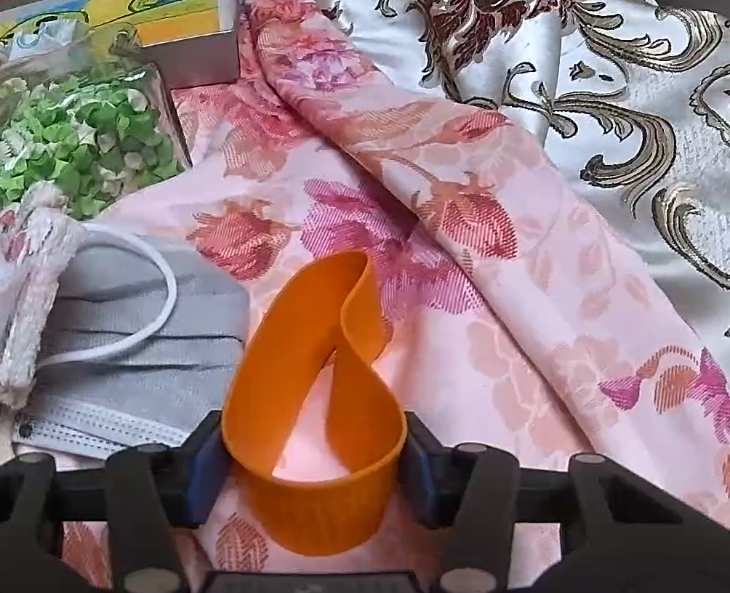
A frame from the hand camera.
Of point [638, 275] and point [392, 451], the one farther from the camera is point [638, 275].
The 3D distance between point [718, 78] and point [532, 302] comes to 0.172 m.
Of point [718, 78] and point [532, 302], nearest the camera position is point [532, 302].
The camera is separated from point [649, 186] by 0.219 m.
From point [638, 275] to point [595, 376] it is 0.043 m.
